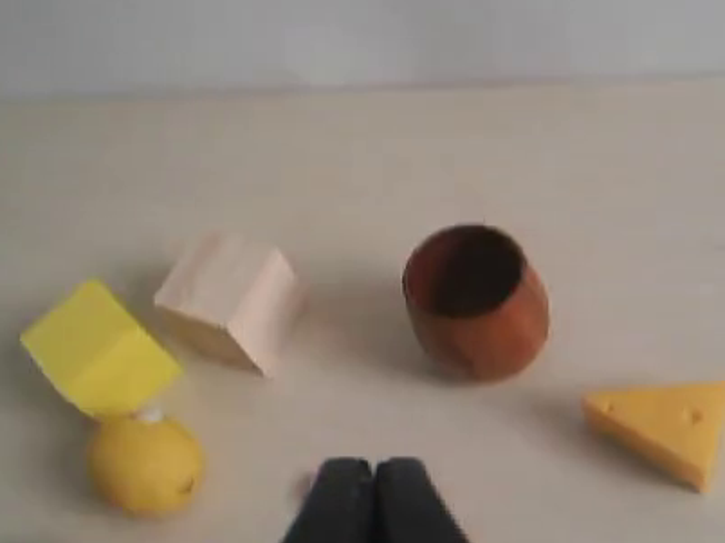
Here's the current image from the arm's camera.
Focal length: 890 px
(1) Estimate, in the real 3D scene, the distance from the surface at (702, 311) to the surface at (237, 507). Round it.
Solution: 0.29 m
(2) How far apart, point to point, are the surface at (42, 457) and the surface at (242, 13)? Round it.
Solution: 0.34 m
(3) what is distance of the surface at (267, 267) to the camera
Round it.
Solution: 0.54 m
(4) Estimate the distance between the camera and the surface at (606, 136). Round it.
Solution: 0.59 m
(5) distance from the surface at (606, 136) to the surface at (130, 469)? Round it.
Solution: 0.36 m
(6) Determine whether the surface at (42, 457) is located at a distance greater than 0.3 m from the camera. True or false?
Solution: true
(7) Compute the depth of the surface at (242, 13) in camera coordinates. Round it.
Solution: 0.65 m
